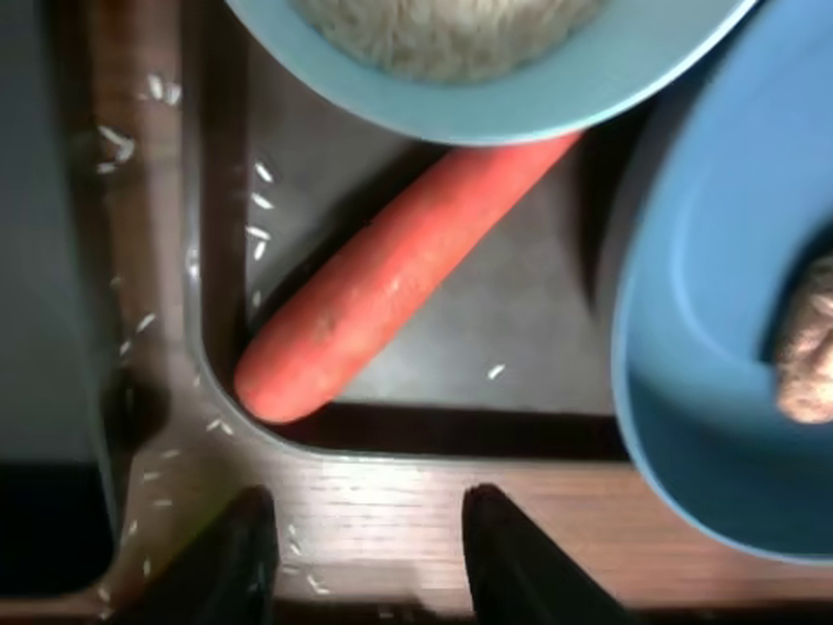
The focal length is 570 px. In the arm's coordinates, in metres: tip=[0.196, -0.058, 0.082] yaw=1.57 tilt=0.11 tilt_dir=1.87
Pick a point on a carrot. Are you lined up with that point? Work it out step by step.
Carrot: at (334, 327)
Spot straight below the gripper: (342, 338)
Error right in the picture ≈ -0.003 m
Error up in the picture ≈ 0.003 m
Picture right, in the arm's axes = (cos(yaw), sin(yaw)) = (cos(1.57), sin(1.57)) = (0.001, 1.000)
Picture up, in the arm's axes = (-sin(yaw), cos(yaw)) = (-1.000, 0.001)
Move = error right × picture right + error up × picture up = -0.003 × (0.001, 1.000) + 0.003 × (-1.000, 0.001) = (-0.003, -0.003) m
Target = tip + move = (0.196, -0.058) + (-0.003, -0.003) = (0.193, -0.061) m
Length of the move = √((-0.003)² + (-0.003)²) = 0.004 m
Lined up (within 0.02 m)? 0.004 < 0.02, so yes
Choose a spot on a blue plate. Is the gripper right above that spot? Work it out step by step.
Blue plate: at (785, 141)
Spot straight below the gripper: (342, 338)
Error right in the picture ≈ 0.131 m
Error up in the picture ≈ 0.050 m
Picture right, in the arm's axes = (cos(yaw), sin(yaw)) = (cos(1.57), sin(1.57)) = (0.001, 1.000)
Picture up, in the arm's axes = (-sin(yaw), cos(yaw)) = (-1.000, 0.001)
Move = error right × picture right + error up × picture up = 0.131 × (0.001, 1.000) + 0.050 × (-1.000, 0.001) = (-0.050, 0.131) m
Target = tip + move = (0.196, -0.058) + (-0.050, 0.131) = (0.146, 0.073) m
Length of the move = √((-0.050)² + 0.131²) = 0.140 m
Lined up (within 0.02 m)? 0.140 ≥ 0.02, so no
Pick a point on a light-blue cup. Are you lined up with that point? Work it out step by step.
Light-blue cup: at (646, 40)
Spot straight below the gripper: (342, 338)
Error right in the picture ≈ 0.062 m
Error up in the picture ≈ 0.074 m
Picture right, in the arm's axes = (cos(yaw), sin(yaw)) = (cos(1.57), sin(1.57)) = (0.001, 1.000)
Picture up, in the arm's axes = (-sin(yaw), cos(yaw)) = (-1.000, 0.001)
Move = error right × picture right + error up × picture up = 0.062 × (0.001, 1.000) + 0.074 × (-1.000, 0.001) = (-0.074, 0.062) m
Target = tip + move = (0.196, -0.058) + (-0.074, 0.062) = (0.122, 0.004) m
Length of the move = √((-0.074)² + 0.062²) = 0.097 m
Lined up (within 0.02 m)? 0.097 ≥ 0.02, so no
